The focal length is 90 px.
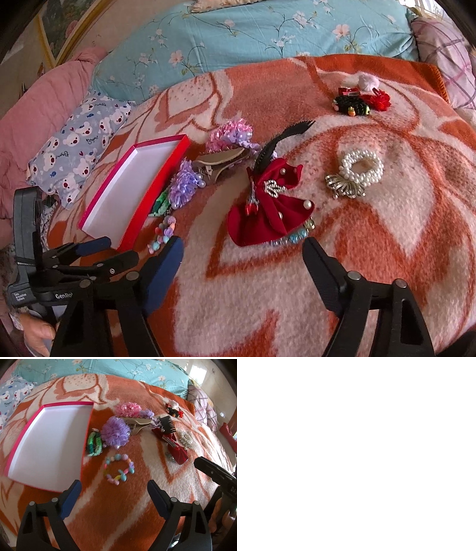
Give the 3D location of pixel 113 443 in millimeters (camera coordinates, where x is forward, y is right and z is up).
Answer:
(197, -2, 27)

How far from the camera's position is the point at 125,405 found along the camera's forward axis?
0.262 metres

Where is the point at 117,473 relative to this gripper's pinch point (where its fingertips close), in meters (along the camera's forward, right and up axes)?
(0.040, 0.007, 0.001)

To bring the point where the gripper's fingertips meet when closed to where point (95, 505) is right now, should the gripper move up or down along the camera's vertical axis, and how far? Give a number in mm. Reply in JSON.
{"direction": "down", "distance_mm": 53}

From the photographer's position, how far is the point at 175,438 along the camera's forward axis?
222 mm

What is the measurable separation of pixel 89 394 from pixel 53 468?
0.354 m

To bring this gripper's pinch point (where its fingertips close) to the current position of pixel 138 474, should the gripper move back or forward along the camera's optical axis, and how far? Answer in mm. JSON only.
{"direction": "forward", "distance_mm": 32}

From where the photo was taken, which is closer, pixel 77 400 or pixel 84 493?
pixel 84 493

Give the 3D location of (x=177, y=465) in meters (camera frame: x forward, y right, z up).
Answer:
(0.179, 0.151, -0.022)

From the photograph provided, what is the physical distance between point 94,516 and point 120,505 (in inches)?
1.96

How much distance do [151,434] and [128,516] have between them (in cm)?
20.7

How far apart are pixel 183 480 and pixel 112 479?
0.163m

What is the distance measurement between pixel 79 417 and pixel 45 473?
0.189 meters

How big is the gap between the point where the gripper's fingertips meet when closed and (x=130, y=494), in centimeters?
4.5

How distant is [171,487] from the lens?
0.491 ft

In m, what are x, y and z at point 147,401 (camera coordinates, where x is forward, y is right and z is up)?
(0.351, 0.156, 0.256)

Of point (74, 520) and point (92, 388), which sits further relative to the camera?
point (92, 388)

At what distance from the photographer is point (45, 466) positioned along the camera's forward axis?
0.157m

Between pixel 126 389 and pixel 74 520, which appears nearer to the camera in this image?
pixel 74 520

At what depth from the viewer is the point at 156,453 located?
0.636 feet

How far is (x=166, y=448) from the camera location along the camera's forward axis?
0.677 feet

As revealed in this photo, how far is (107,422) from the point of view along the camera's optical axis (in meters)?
0.223

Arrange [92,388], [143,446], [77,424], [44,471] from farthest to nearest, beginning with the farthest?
[92,388] → [77,424] → [143,446] → [44,471]

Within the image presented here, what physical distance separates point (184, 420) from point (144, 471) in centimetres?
40.8

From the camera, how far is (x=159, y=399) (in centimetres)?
38.4

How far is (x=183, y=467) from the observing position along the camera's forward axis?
177mm

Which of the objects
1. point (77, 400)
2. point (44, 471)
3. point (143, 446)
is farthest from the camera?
point (77, 400)
